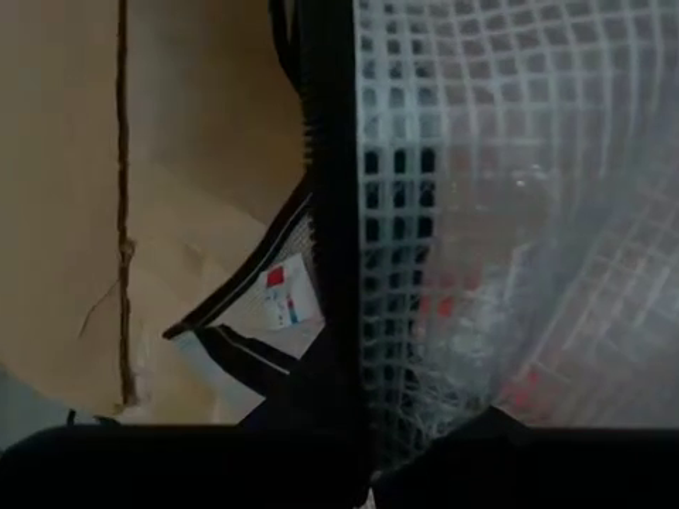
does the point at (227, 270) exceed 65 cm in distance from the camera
No.
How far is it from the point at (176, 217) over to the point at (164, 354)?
My estimate is 11.5 cm.
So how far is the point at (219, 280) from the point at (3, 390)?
roughly 250.1 cm
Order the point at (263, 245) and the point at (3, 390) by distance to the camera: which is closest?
The nearer one is the point at (263, 245).
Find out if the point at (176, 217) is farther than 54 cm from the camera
No.
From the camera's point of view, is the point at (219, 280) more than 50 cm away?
No.
